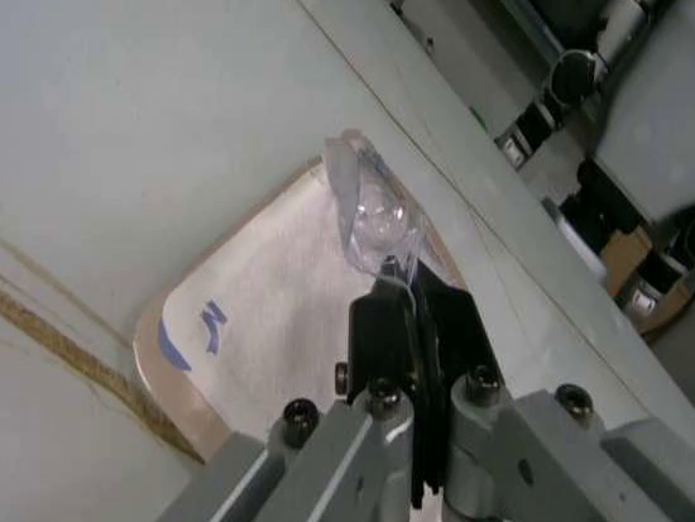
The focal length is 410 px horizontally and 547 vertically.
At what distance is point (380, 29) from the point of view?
0.508 m

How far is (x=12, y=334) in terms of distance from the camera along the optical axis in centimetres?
9.9

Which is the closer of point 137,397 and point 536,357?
point 137,397

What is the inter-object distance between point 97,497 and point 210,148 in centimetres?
11.8

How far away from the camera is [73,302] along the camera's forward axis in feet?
0.369

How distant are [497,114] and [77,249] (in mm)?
2137

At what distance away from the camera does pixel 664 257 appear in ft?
2.207

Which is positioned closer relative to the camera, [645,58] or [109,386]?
[109,386]

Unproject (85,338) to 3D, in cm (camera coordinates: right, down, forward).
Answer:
(-6.9, 1.5, 10.9)

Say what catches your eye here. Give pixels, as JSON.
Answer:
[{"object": "crinkled clear plastic wrapper", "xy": [372, 212]}]

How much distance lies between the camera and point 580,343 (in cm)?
39.1

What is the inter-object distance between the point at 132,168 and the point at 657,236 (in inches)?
31.76

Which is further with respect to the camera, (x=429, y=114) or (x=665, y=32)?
(x=665, y=32)

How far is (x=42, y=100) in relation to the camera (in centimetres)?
14.0

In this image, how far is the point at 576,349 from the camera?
0.373 metres

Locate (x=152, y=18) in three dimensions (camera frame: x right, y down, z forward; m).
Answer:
(-0.095, -0.089, 0.205)

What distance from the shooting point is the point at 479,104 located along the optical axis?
6.638 ft

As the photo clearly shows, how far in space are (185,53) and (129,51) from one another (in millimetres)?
32
